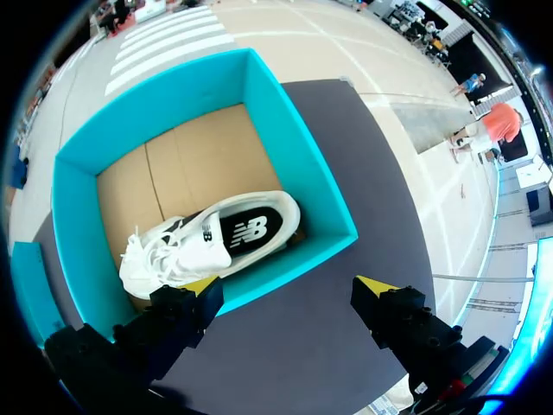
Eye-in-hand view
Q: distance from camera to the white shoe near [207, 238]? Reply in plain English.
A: It's roughly 17.0 centimetres from the lens.
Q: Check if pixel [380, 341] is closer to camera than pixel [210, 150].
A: Yes
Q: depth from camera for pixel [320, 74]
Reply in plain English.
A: Roughly 132.4 centimetres.
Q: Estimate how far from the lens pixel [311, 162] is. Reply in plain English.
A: Roughly 19.3 centimetres from the viewpoint.
